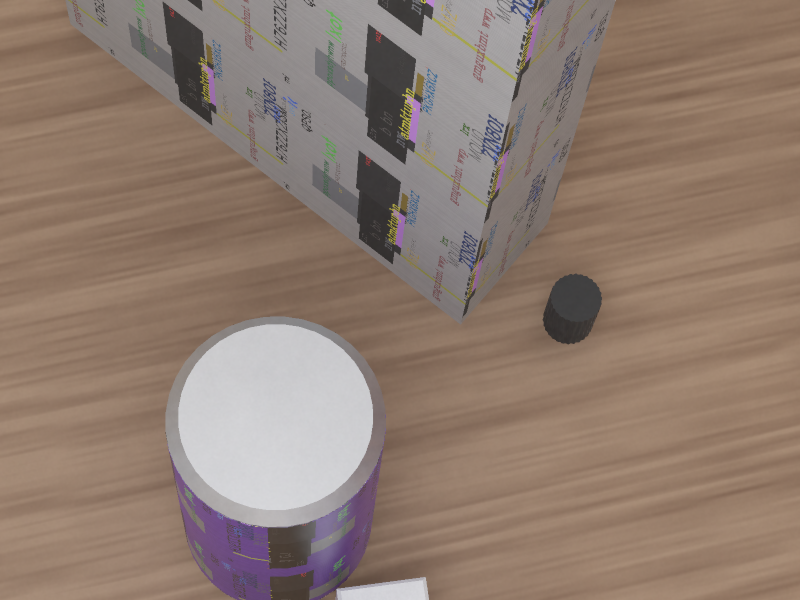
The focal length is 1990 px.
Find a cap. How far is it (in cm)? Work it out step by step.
Position in the image: (572, 308)
Endpoints: (548, 300), (595, 317)
Span in pixels = √((595 - 548)² + (317 - 300)²) = 50 px
True span ≈ 1.8 cm
Distance from the camera = focal length · true span / span in pixels = 1990 · 1.8 / 50 = 71.6 cm
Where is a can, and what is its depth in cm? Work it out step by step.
Position in the image: (276, 457)
Endpoints: (170, 458), (381, 458)
Span in pixels = 381 - 170 = 211 px
True span ≈ 6.2 cm
Distance from the camera = focal length · true span / span in pixels = 1990 · 6.2 / 211 = 58.5 cm
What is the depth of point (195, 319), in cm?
73.1
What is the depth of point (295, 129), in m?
0.695
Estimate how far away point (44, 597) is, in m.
0.691
